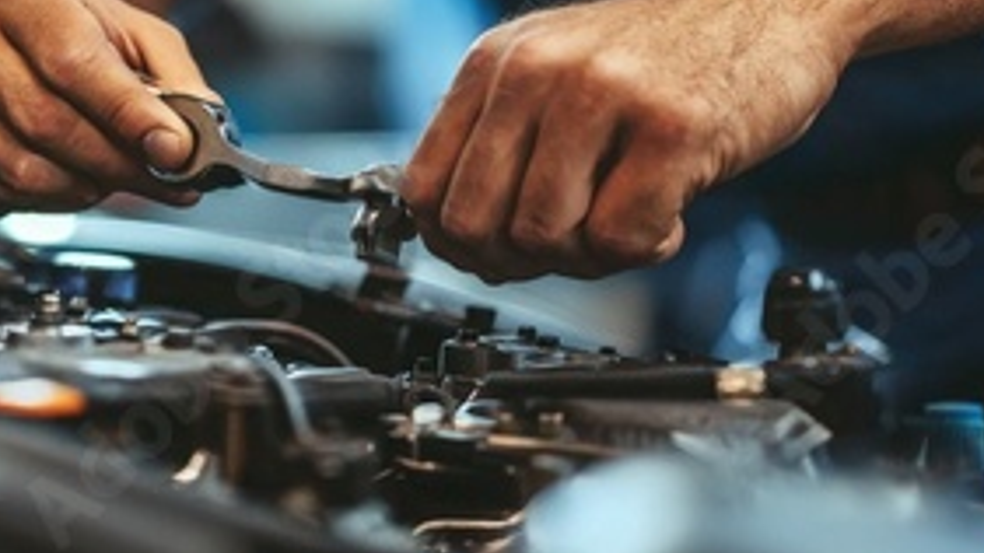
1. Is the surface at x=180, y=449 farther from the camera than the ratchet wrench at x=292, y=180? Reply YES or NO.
NO
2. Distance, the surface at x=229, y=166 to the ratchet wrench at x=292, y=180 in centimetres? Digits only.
3.4
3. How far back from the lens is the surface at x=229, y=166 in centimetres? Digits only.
116.0
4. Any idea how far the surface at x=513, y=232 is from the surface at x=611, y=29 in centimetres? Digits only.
8.8
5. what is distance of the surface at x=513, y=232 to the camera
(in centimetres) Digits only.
111.4
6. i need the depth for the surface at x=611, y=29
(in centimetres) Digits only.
111.9
